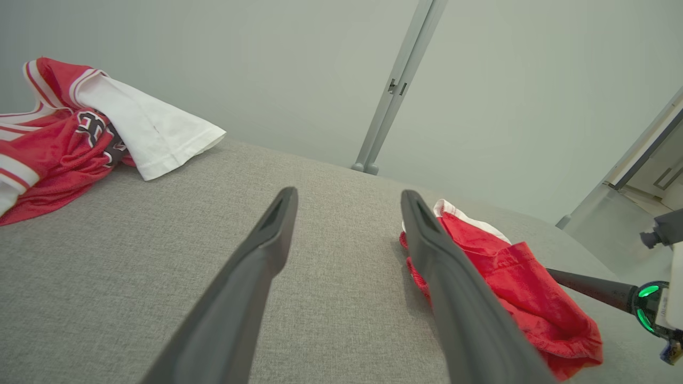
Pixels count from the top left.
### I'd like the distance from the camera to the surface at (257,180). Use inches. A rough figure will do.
I'd say 13 inches.

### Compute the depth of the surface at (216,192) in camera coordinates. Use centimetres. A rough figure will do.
28 centimetres.

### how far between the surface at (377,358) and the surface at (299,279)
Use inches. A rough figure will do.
I get 3 inches.

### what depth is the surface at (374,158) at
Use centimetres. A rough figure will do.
Close to 80 centimetres.

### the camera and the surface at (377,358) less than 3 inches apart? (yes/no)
No

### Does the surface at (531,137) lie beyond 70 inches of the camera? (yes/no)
No

